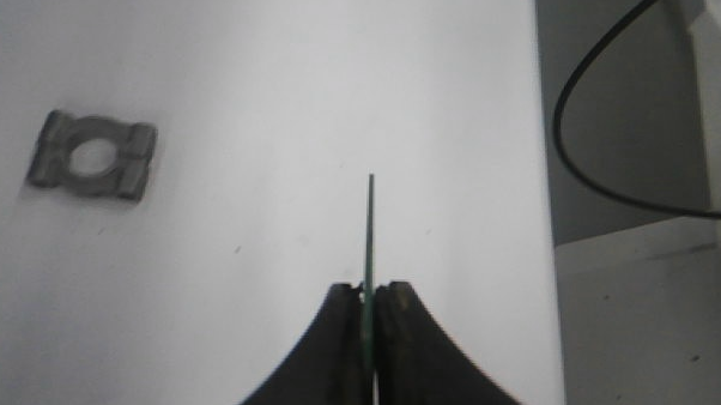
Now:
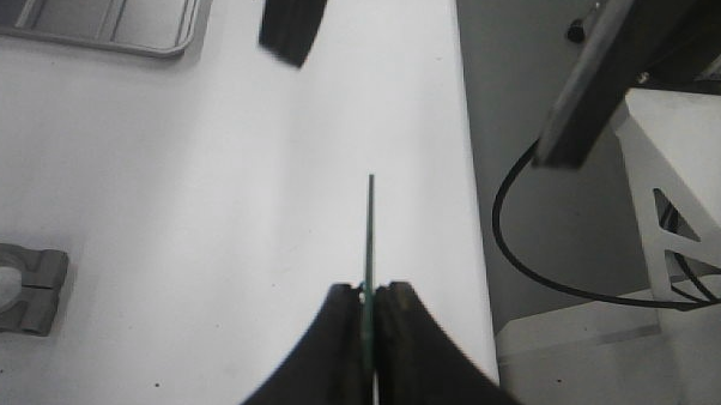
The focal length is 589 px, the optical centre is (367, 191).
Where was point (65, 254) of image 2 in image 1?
[154, 128]
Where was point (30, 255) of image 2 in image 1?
[123, 129]
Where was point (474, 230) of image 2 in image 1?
[539, 125]
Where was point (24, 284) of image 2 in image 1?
[119, 154]
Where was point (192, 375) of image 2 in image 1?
[270, 241]
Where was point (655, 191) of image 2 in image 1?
out of view
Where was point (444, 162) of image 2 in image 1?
[511, 58]
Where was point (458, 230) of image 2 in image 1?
[522, 124]
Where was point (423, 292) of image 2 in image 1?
[485, 181]
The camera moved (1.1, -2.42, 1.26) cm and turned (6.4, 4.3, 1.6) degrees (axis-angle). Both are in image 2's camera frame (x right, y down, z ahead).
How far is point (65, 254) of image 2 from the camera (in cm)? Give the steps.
Same point in image 1: (154, 128)
Lens distortion: small
Corrected for the turn = (154, 128) rotated by (-6.4, -4.3, -1.6) degrees = (103, 200)
Parallax in y = 200 - 254 = -54 px
Pixels from centre = 200 - 191 = 9 px
Depth = (focal length * move down - pixels from centre * move ahead) / parallax = (589 * (-2.42) - 9 * 1.26) / (-54) = (-1425.38 - 11.34) / (-54) = -1436.72 / (-54) = 26.6 cm
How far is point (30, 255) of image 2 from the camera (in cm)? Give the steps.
Same point in image 1: (123, 129)
Lens distortion: small
Corrected for the turn = (123, 129) rotated by (-6.4, -4.3, -1.6) degrees = (70, 202)
Parallax in y = 202 - 255 = -53 px
Pixels from centre = 202 - 191 = 11 px
Depth = (focal length * move down - pixels from centre * move ahead) / parallax = (589 * (-2.42) - 11 * 1.26) / (-53) = (-1425.38 - 13.86) / (-53) = -1439.24 / (-53) = 27.2 cm
